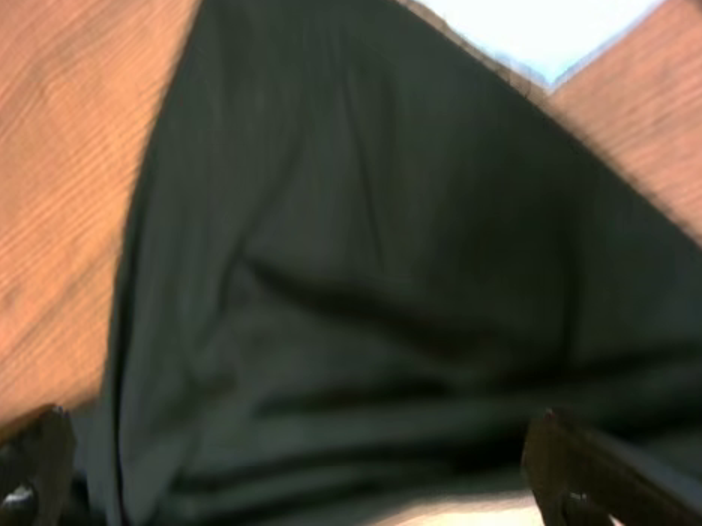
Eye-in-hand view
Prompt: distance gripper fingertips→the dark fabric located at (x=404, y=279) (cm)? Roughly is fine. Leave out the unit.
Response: 17

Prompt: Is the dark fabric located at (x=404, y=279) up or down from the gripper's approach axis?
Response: down

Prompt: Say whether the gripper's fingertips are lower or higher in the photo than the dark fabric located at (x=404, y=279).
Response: lower

